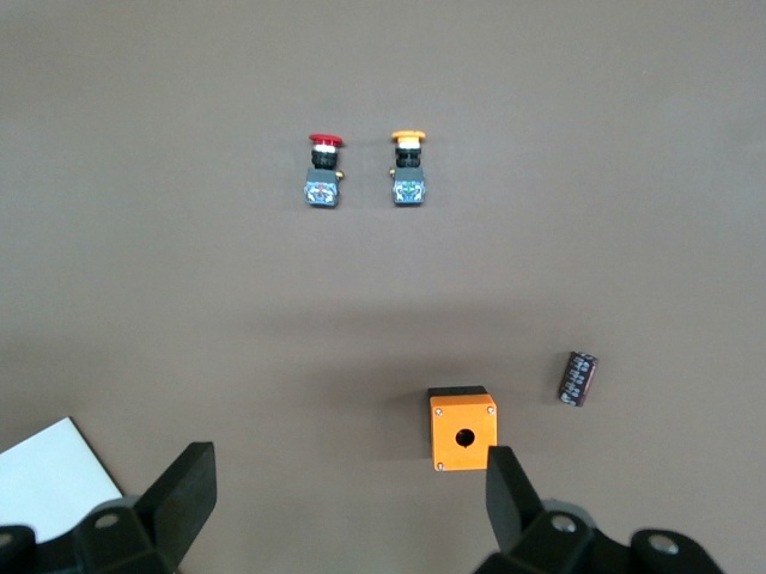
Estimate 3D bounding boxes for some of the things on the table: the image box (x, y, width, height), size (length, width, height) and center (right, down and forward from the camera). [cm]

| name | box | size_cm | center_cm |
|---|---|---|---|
| black cylindrical capacitor | [559, 352, 39, 55] | [6.4, 2.5, 3.1] | [23.6, 11.1, 56.4] |

